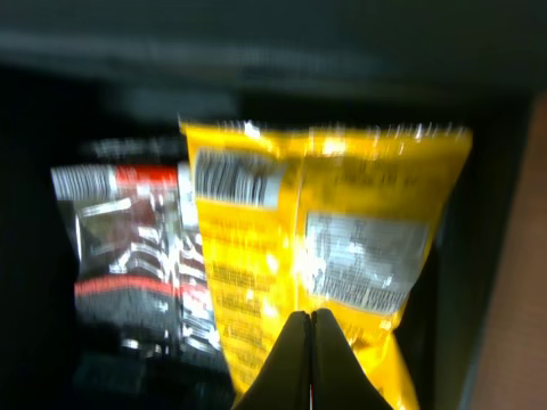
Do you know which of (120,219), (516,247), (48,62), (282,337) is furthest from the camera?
(120,219)

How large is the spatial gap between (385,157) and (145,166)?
4.35 inches

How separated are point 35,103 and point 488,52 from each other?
0.18 m

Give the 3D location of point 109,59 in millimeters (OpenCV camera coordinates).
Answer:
(-49, -44, 116)

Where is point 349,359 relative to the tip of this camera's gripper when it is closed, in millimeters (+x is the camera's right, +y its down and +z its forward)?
(6, -6, -28)

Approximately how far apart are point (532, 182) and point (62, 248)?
0.23 meters

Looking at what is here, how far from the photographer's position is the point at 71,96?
0.632 ft

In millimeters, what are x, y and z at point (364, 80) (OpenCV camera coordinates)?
(24, -33, 97)

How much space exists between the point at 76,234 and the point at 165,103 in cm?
7.9

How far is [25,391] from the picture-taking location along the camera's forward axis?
199 mm

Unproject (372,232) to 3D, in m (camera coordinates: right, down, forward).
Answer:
(0.037, 0.010, 0.136)

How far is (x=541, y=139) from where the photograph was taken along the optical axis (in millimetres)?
148

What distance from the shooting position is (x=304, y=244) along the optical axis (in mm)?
143

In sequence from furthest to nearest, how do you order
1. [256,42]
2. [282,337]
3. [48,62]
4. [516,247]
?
[516,247]
[48,62]
[256,42]
[282,337]

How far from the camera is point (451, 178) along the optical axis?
0.413 ft

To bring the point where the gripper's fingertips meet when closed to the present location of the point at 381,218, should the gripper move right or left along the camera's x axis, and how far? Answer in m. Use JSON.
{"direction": "right", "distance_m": 0.032}

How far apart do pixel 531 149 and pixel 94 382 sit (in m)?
0.26

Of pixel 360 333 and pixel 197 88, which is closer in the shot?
pixel 360 333

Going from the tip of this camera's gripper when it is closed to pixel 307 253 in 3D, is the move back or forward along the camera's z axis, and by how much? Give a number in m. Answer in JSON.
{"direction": "forward", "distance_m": 0.048}

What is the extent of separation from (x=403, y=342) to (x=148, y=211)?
0.463ft

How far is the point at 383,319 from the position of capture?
143 mm

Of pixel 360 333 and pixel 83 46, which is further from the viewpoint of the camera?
pixel 360 333

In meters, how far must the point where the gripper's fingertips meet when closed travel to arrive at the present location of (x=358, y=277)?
0.05

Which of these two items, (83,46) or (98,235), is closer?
(83,46)

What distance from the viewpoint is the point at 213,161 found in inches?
6.28

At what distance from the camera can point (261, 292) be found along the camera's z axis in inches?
6.07

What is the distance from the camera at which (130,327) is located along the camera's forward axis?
21.4cm
